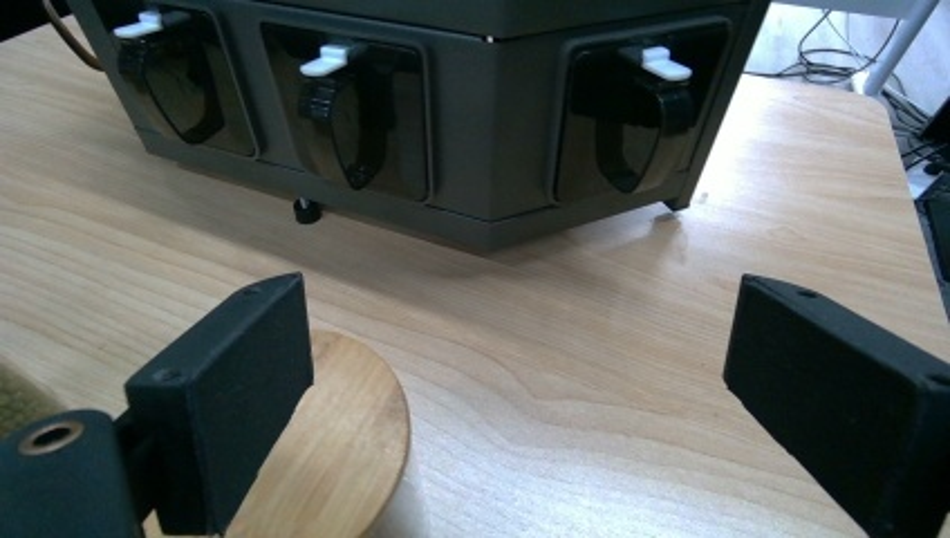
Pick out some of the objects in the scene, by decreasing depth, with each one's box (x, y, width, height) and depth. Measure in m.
- black coffee machine: [69, 0, 700, 249]; 0.208 m
- round wooden board: [229, 332, 181, 204]; 0.121 m

